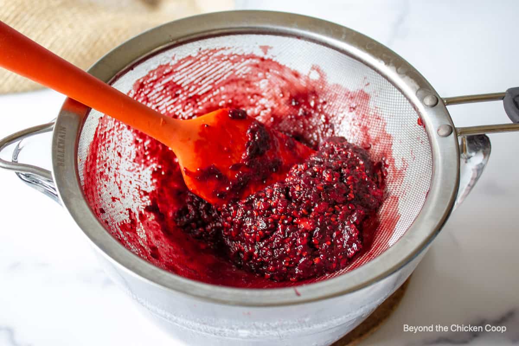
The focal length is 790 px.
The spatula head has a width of 5 cm.
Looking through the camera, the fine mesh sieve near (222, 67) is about 44 cm away.
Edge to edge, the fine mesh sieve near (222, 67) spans 18 cm.
